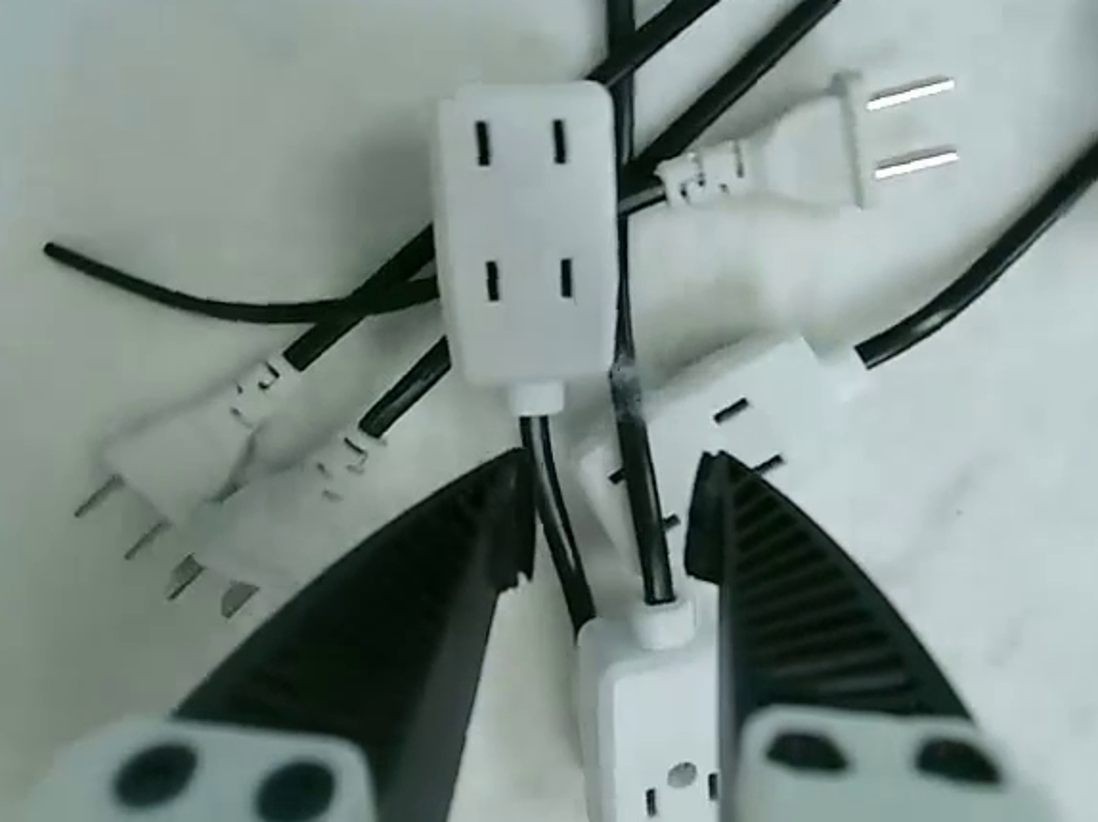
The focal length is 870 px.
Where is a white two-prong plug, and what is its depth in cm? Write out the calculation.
Location: (180, 457)
Edge pixels: (167, 413), (221, 494)
Apparent size = √((221 − 167)² + (494 − 413)²) = 97 px
True size ≈ 1.9 cm
Distance = focal length × true size / apparent size = 870 × 1.9 / 97 = 17.0 cm
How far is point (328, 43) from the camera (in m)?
0.172
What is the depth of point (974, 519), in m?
0.179
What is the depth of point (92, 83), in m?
0.175
